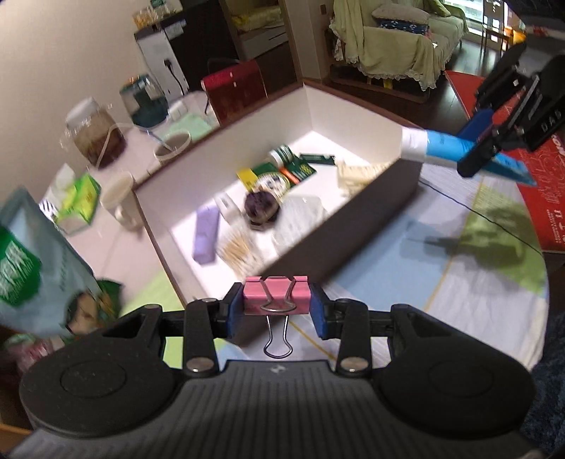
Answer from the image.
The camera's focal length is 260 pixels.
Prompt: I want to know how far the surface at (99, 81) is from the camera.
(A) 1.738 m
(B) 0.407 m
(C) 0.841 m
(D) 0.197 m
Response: (C) 0.841 m

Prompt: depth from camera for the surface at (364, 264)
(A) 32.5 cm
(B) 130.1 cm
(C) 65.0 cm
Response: (A) 32.5 cm

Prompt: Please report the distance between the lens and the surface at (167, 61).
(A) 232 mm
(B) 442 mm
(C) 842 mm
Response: (C) 842 mm

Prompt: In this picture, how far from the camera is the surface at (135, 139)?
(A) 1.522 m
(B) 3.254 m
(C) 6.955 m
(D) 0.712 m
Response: (D) 0.712 m

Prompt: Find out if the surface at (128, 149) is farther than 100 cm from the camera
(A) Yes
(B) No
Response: (B) No

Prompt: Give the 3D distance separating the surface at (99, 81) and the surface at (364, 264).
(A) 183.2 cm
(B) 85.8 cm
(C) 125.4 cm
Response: (C) 125.4 cm

